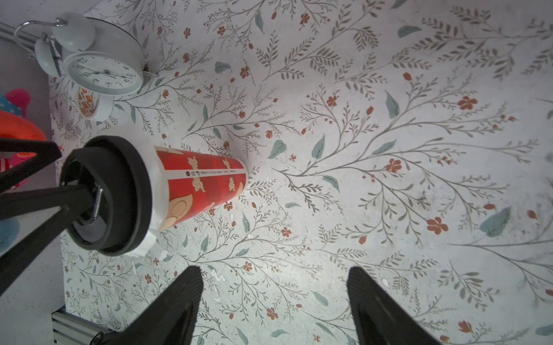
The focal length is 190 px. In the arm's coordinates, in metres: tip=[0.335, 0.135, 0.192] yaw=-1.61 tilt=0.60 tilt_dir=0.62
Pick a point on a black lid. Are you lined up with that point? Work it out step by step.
Black lid: at (125, 194)
Where the gripper would land if it went straight down: (326, 209)
Gap right in the image ≈ -0.117 m
Gap up in the image ≈ 0.032 m
Image right, in the arm's axes = (cos(yaw), sin(yaw)) = (cos(-1.61), sin(-1.61)) = (-0.039, -0.999)
Image up, in the arm's axes = (-sin(yaw), cos(yaw)) = (0.999, -0.039)
Move = gap right × image right + gap up × image up = -0.117 × (-0.039, -0.999) + 0.032 × (0.999, -0.039) = (0.037, 0.116) m
Goal = tip + move = (0.335, 0.135) + (0.037, 0.116) = (0.372, 0.251) m
Length of the move = √(0.037² + 0.116²) = 0.122 m
Lined up (within 0.02 m)? 0.122 ≥ 0.02, so no
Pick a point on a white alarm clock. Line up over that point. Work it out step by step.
White alarm clock: at (105, 71)
Where the gripper would land if it went straight down: (326, 209)
Gap right in the image ≈ -0.363 m
Gap up in the image ≈ 0.205 m
Image right, in the arm's axes = (cos(yaw), sin(yaw)) = (cos(-1.61), sin(-1.61)) = (-0.039, -0.999)
Image up, in the arm's axes = (-sin(yaw), cos(yaw)) = (0.999, -0.039)
Move = gap right × image right + gap up × image up = -0.363 × (-0.039, -0.999) + 0.205 × (0.999, -0.039) = (0.219, 0.355) m
Goal = tip + move = (0.335, 0.135) + (0.219, 0.355) = (0.554, 0.490) m
Length of the move = √(0.219² + 0.355²) = 0.417 m
Lined up already (within 0.02 m)? 0.417 ≥ 0.02, so no
